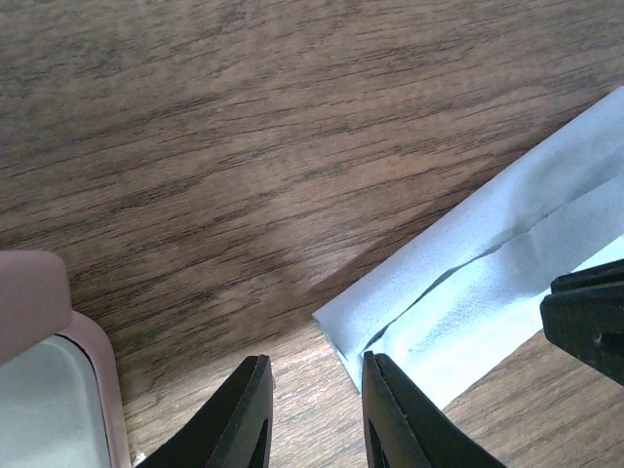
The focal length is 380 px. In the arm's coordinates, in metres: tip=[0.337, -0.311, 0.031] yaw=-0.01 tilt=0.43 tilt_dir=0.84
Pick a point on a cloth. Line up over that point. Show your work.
Cloth: pixel (449, 306)
Going straight down, the gripper lands at: (297, 344)
Offset right in the image: about 0.051 m
Offset up in the image: about 0.008 m
Image right, in the arm's axes = (cos(yaw), sin(yaw)) = (cos(-0.01), sin(-0.01)) = (1.000, -0.010)
Image up, in the arm's axes = (-sin(yaw), cos(yaw)) = (0.010, 1.000)
Move = offset right * image right + offset up * image up = 0.051 * (1.000, -0.010) + 0.008 * (0.010, 1.000) = (0.051, 0.007) m
Goal = tip + move = (0.337, -0.311) + (0.051, 0.007) = (0.388, -0.304) m
Distance to move = sqrt(0.051^2 + 0.007^2) = 0.051 m
Already lined up (within 0.02 m)? 0.051 >= 0.02, so no
